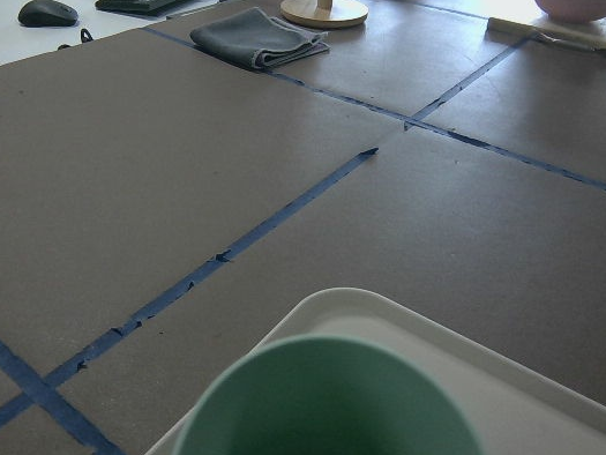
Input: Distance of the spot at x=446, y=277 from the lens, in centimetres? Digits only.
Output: 33.7
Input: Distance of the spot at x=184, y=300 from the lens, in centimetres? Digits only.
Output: 30.7
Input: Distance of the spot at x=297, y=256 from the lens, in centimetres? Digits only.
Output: 34.4
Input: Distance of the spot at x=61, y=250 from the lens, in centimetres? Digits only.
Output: 33.5
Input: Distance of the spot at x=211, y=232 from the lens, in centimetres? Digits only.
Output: 35.8
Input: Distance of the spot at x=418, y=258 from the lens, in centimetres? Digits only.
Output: 35.1
